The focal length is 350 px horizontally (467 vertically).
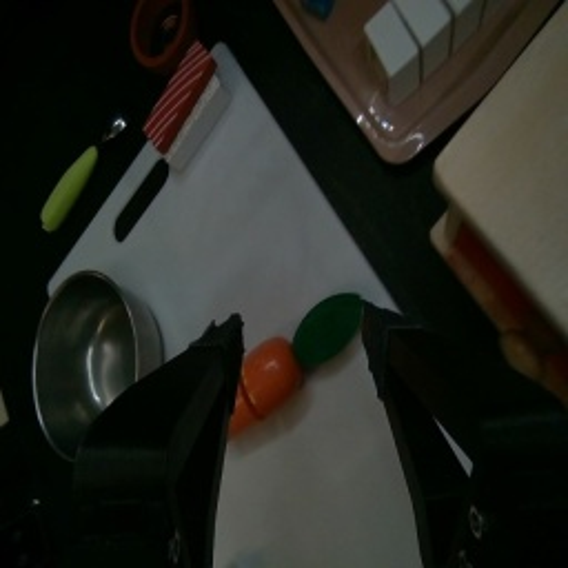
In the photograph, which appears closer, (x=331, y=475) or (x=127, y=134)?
(x=331, y=475)

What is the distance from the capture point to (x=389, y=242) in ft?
0.83

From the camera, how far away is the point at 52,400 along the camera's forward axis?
304mm

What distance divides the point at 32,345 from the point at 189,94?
279mm

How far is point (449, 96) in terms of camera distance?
243 millimetres

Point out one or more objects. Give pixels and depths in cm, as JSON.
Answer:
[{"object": "white cutting board", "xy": [267, 211], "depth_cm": 28.8}]

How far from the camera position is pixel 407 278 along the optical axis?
0.25 m

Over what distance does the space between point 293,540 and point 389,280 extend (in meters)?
0.16

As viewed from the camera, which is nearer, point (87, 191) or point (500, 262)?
point (500, 262)

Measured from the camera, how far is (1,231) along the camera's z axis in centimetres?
41.9

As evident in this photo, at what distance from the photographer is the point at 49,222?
1.211ft

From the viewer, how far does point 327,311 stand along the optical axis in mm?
243

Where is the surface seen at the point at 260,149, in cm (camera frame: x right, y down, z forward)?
(-2.1, -8.5, 29.7)

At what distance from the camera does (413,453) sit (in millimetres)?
108

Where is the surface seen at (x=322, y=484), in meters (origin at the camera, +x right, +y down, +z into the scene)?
(0.027, 0.109, 0.251)

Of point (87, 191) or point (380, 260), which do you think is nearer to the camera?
point (380, 260)

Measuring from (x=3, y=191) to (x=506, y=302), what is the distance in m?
0.54

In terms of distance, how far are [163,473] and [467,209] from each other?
13.1 cm
